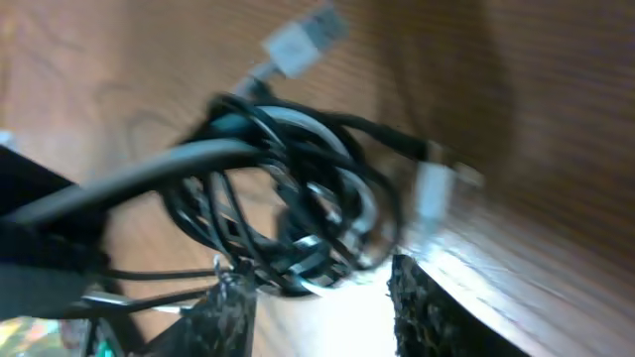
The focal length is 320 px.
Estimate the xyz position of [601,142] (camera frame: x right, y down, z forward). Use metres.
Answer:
(0.089, -0.011, 0.099)

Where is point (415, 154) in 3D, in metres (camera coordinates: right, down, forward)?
(0.042, -0.010, 0.135)

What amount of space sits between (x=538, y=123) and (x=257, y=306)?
0.173 metres

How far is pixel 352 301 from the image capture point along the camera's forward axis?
0.155 metres

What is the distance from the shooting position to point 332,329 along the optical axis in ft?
0.534

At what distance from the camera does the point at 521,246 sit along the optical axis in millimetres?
112

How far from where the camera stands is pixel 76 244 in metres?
0.071

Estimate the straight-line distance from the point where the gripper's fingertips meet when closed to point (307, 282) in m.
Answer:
0.018

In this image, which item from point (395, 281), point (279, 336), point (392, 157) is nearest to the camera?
point (395, 281)

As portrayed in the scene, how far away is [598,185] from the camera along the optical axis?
0.326 feet

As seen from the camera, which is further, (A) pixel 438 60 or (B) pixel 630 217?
(A) pixel 438 60

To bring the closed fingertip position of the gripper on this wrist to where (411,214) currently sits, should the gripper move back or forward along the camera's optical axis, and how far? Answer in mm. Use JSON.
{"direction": "forward", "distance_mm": 42}

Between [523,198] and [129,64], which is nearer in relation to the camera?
[523,198]

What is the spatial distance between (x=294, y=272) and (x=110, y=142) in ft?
1.043

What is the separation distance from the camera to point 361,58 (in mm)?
151

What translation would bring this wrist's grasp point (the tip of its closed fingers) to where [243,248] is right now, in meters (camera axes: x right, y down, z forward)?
(-0.023, -0.012, 0.009)

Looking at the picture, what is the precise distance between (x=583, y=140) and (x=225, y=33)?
0.663ft

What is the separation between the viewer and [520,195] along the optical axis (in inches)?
4.42

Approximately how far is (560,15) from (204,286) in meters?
0.246

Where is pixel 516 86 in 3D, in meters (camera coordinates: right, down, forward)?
(0.071, -0.032, 0.113)

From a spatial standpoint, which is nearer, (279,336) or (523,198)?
(523,198)

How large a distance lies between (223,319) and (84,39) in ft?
1.490

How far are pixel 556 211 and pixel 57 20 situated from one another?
0.608 metres

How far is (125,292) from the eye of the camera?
31.8 cm

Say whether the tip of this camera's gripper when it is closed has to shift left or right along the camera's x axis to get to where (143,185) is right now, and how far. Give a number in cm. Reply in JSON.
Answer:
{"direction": "left", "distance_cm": 4.0}

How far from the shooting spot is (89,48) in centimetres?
37.4

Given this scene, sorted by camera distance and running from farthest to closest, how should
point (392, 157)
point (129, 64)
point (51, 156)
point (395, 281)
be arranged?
point (51, 156)
point (129, 64)
point (392, 157)
point (395, 281)
